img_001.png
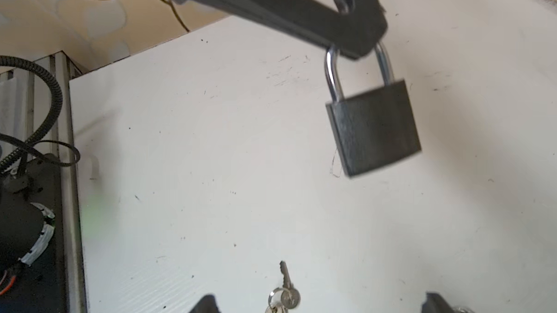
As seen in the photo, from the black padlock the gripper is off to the left.
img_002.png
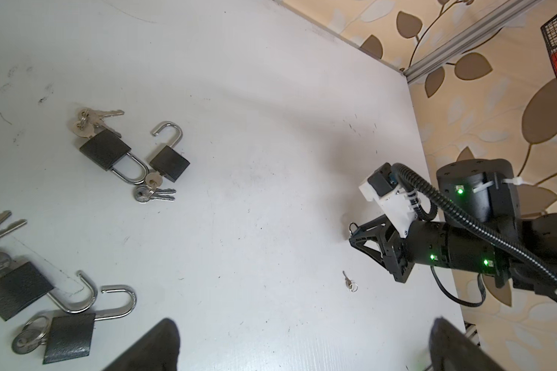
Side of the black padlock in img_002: left.
